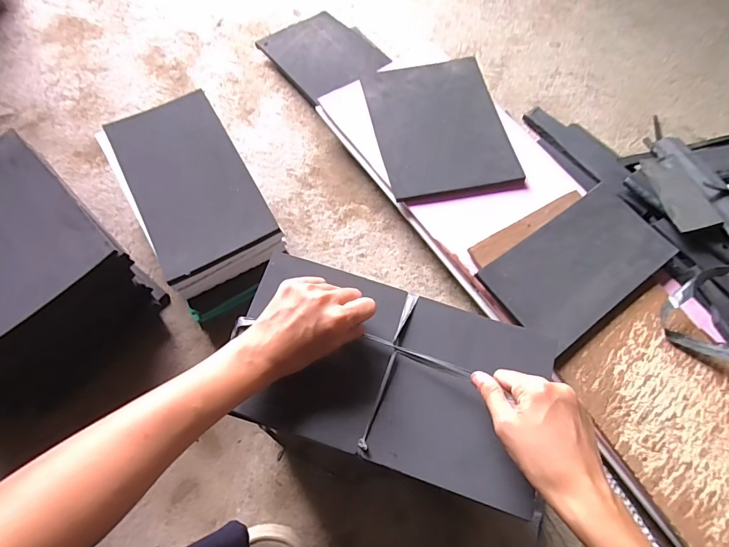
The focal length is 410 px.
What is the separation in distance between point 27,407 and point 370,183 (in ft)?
1.960

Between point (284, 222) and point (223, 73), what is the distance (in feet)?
1.355

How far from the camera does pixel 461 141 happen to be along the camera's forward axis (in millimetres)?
717

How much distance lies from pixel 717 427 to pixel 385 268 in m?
0.499

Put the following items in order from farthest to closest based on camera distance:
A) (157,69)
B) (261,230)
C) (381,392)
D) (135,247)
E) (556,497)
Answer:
(157,69) > (135,247) > (261,230) > (381,392) > (556,497)

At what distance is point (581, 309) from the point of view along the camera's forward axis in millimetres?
571

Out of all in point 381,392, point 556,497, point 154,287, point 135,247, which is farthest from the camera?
point 135,247

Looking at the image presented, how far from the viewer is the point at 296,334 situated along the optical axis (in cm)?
33.9

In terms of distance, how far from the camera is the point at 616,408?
537 millimetres

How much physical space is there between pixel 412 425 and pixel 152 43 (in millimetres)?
1013

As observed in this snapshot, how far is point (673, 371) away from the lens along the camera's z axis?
0.562m

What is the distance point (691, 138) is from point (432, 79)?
1.726 feet

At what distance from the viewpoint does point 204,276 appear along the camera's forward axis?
0.534 meters

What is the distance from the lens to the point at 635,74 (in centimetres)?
87.8

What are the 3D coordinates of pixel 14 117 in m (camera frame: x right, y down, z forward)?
(-0.699, -0.311, 0.820)

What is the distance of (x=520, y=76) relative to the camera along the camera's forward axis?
874mm

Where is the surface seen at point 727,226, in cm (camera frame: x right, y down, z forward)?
(53.6, -7.0, 60.7)

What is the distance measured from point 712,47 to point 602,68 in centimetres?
27.3

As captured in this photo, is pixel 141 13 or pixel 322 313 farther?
pixel 141 13

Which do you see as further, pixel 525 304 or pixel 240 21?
pixel 240 21

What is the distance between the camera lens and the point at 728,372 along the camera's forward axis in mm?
568

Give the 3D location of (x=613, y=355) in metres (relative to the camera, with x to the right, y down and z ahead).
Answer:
(0.345, 0.113, 0.569)
